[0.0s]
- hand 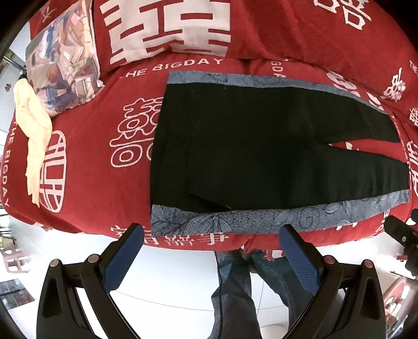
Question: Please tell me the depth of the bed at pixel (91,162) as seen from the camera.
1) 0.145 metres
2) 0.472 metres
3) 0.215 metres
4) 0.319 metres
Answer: 4

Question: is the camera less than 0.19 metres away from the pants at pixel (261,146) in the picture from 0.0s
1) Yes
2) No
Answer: 2

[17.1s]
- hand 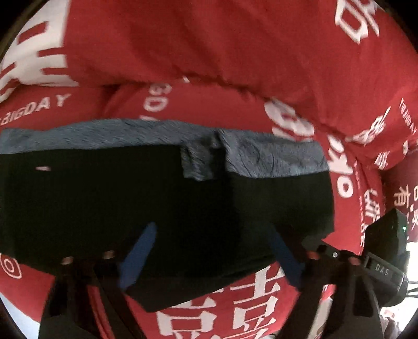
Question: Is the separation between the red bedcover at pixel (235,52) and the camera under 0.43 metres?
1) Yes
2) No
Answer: 1

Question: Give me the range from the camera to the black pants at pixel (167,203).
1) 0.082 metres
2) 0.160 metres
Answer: 2

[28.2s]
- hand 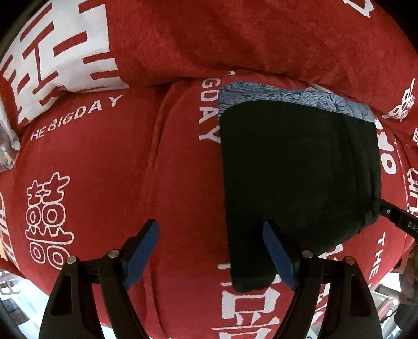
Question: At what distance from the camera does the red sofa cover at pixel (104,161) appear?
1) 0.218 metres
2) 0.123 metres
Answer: 1

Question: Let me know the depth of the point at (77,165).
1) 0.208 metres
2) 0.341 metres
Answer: 1

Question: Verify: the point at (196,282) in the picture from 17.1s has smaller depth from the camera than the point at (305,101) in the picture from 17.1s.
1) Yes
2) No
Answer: 1

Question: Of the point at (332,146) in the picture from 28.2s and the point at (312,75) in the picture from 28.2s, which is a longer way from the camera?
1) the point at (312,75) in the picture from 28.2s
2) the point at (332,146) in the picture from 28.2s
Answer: 1

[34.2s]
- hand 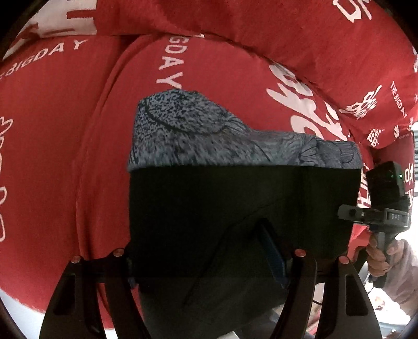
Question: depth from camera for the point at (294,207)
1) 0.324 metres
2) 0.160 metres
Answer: 2

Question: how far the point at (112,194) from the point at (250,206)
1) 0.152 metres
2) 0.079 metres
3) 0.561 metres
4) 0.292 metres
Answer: 1

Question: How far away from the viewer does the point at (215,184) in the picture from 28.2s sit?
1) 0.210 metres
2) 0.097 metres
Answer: 1

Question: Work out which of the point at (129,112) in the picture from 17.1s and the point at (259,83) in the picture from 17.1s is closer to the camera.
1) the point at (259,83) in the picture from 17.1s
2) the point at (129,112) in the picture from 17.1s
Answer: 2

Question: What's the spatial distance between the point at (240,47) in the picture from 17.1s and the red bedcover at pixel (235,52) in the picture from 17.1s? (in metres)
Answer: 0.012 metres

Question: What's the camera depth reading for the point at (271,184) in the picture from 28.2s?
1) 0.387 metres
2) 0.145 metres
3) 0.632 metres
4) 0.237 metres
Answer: 2

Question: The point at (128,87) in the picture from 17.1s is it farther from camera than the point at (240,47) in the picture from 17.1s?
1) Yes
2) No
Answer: 1

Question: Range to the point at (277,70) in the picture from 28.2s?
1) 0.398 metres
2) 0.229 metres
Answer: 2

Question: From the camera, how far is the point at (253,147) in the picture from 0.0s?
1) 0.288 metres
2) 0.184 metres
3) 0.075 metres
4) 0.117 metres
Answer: 1

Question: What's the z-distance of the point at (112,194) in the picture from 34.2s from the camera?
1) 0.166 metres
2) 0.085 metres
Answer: 1

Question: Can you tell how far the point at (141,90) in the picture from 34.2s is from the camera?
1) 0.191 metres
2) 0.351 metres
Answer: 1

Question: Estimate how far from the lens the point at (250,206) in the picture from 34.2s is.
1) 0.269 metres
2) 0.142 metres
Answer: 2

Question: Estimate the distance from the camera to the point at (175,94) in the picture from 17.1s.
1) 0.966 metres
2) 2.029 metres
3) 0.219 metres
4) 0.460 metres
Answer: 3

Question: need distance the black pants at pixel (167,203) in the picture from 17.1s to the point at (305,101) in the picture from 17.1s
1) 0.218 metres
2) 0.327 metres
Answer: 2

